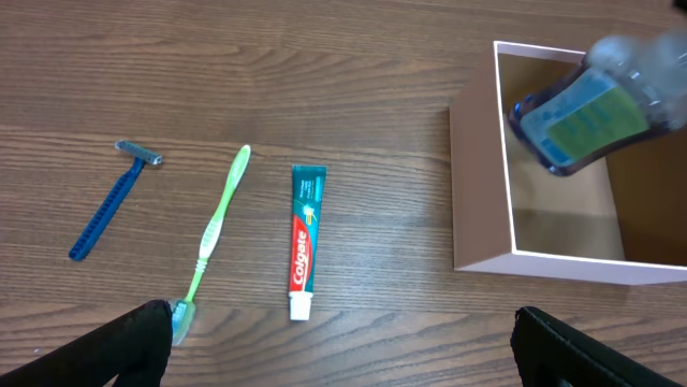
> Assess if pixel column 200, row 84 is at a larger distance from the camera than the blue razor seen at column 114, row 199. Write 1 for yes and 0 for no.
1
> Distance of the Colgate toothpaste tube seen at column 303, row 241 from the lens in inches? Round it.
12 in
> Where along the depth axis is the green toothbrush seen at column 215, row 232, counting from the camera in inches? Round it.
13 in
> Could you tell me how far apart the green toothbrush seen at column 215, row 232 and the Colgate toothpaste tube seen at column 303, row 241 really are in inches? Round it.
3 in
> Camera distance of pixel column 68, row 300 in inches? Round it.
12 in
> Depth reading at pixel column 581, row 319 in inches? Round it.
13 in
> What's the range from the camera to pixel column 66, row 22 in inches? Round it.
15 in
> Give me the depth of pixel column 239, row 114. Answer in inches. Round it.
14 in
